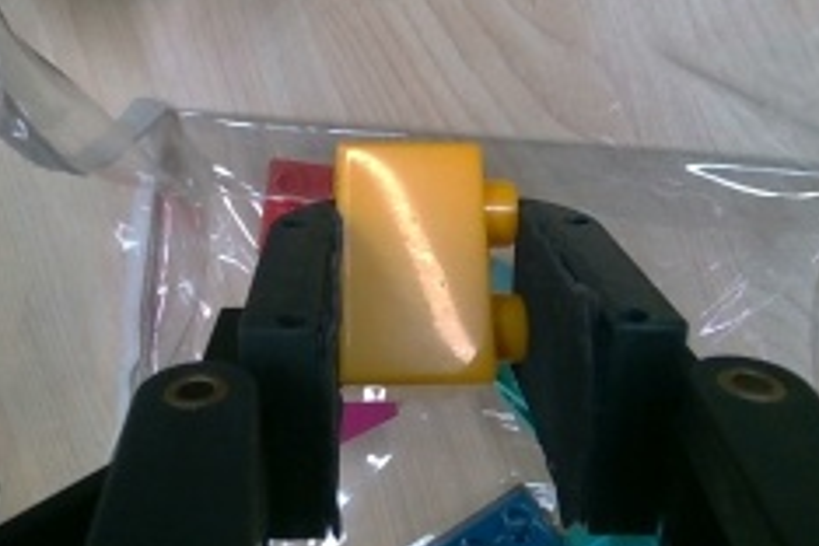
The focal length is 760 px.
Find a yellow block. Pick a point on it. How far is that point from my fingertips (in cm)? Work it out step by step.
Where the fingertips would meet: at (426, 251), depth ≈ 11.2 cm
Yellow block: at (421, 218), depth ≈ 10.0 cm
Ahead = object depth − fingertip depth = 10.0 − 11.2 = -1.2 cm
Right of the fingertips ≈ -0.2 cm
Down from the fingertips ≈ -0.5 cm
Straight-line distance = √(ahead² + right² + down²) = √((-1.2)² + (-0.2)² + (-0.5)²) = 1.3 cm
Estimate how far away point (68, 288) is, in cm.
26.7
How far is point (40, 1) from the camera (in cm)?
27.6
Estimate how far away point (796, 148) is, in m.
0.245
